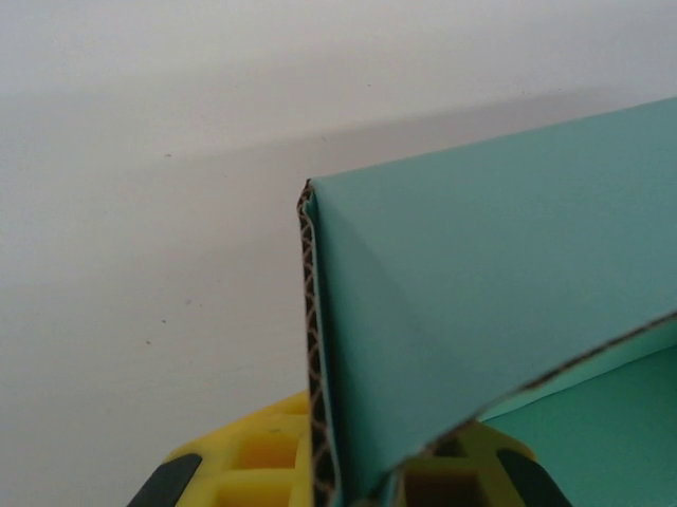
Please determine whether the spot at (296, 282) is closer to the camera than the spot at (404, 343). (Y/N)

N

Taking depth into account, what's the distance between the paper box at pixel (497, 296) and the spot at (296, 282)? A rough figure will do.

9 centimeters

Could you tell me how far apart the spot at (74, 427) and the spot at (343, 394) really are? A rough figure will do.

11 centimeters

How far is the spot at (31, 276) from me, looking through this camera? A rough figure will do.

15 centimeters

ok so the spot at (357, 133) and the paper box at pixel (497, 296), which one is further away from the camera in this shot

the spot at (357, 133)

